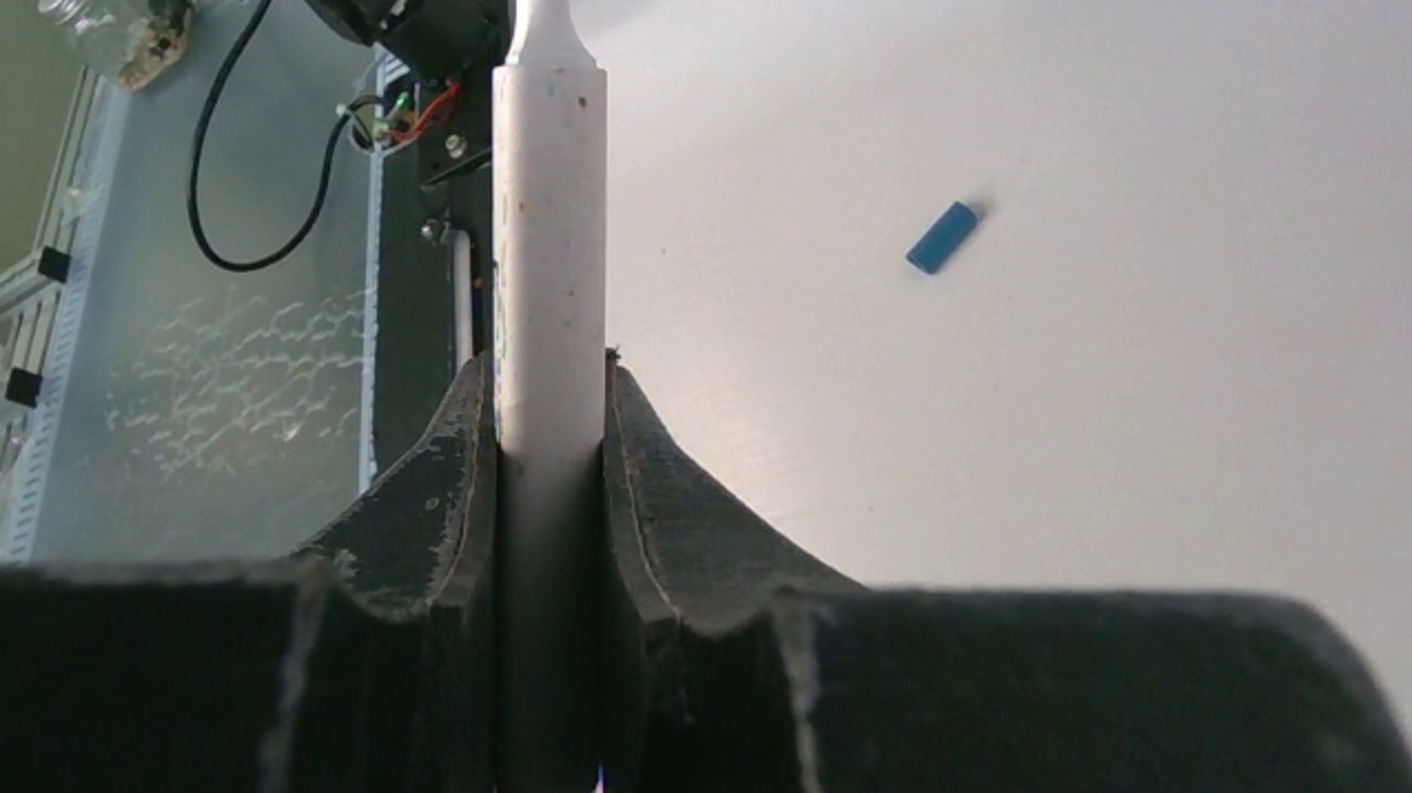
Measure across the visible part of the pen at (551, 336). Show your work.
Actual size: about 1.3 cm
Endpoints: (493, 336), (604, 336)
Size in the image = 604 - 493 = 111 px
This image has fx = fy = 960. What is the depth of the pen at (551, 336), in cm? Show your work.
Depth = focal length * actual size / size in the image = 960 * 1.3 / 111 = 11.2 cm
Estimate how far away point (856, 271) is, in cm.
40.9
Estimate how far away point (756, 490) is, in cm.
39.2
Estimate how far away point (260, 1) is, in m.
0.86
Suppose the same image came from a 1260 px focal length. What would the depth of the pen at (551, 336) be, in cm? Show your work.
Depth = focal length * actual size / size in the image = 1260 * 1.3 / 111 = 14.8 cm
